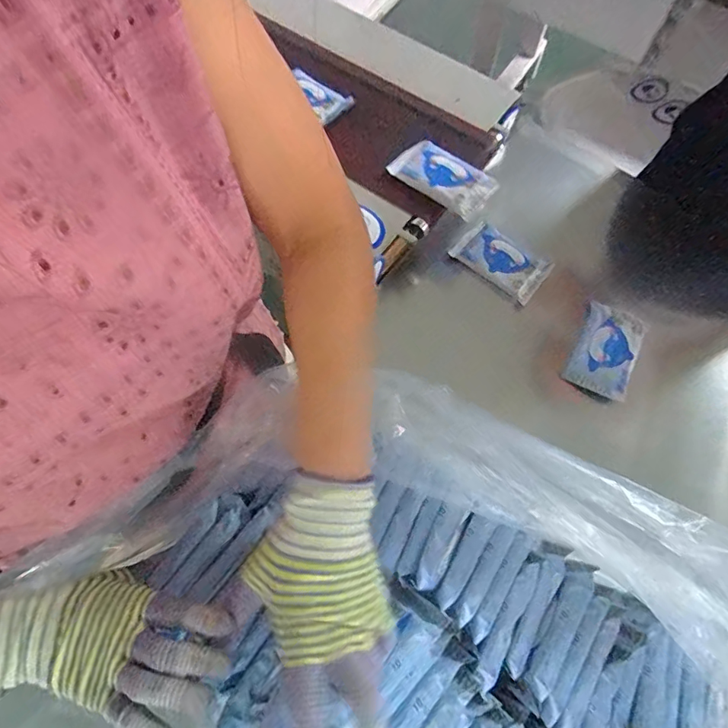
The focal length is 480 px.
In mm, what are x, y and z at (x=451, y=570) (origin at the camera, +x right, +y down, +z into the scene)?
(80, 189, 439)

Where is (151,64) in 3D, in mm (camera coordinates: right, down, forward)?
(-93, -131, 210)

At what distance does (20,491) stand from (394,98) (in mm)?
734

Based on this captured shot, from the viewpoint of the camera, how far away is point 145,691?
31.4 centimetres

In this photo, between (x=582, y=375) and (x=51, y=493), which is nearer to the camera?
(x=51, y=493)

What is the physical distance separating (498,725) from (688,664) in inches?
6.85

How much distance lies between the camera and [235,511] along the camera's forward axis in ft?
1.363

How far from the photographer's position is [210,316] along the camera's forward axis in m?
0.273

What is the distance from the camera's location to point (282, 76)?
0.903 feet

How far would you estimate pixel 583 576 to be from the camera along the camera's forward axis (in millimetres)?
448

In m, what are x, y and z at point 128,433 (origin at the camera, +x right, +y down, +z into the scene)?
(-0.154, 0.046, 0.314)

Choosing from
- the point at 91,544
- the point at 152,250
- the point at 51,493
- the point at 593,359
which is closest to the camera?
the point at 152,250

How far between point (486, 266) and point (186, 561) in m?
0.547

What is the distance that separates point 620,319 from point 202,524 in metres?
0.611

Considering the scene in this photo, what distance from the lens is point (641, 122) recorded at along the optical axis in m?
1.133

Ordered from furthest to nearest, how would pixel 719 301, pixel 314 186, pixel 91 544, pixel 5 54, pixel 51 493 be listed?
pixel 719 301 → pixel 91 544 → pixel 314 186 → pixel 51 493 → pixel 5 54

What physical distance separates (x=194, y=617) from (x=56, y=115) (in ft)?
1.027

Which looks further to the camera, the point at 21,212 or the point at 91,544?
the point at 91,544

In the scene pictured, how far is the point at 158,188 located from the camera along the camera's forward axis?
0.223m

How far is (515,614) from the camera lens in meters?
0.430

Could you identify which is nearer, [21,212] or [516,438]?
[21,212]

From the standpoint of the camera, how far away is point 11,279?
0.181m

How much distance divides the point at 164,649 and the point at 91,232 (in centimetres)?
28.0
